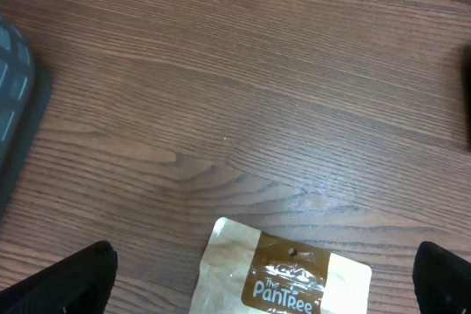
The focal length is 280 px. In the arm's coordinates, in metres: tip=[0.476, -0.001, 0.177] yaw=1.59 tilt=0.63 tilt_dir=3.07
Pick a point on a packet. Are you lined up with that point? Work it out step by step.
Packet: pixel (269, 274)
Going straight down, the gripper lands at: (246, 223)
Gap right in the image: about 0.020 m
Gap up in the image: about -0.041 m
Image right, in the arm's axes = (cos(yaw), sin(yaw)) = (cos(1.59), sin(1.59)) = (-0.019, 1.000)
Image up, in the arm's axes = (-sin(yaw), cos(yaw)) = (-1.000, -0.019)
Move = gap right * image right + gap up * image up = 0.020 * (-0.019, 1.000) + (-0.041) * (-1.000, -0.019) = (0.041, 0.021) m
Goal = tip + move = (0.476, -0.001) + (0.041, 0.021) = (0.517, 0.020) m
Distance to move = sqrt(0.041^2 + 0.021^2) = 0.046 m
Lined up (within 0.02 m)? 0.046 >= 0.02, so no
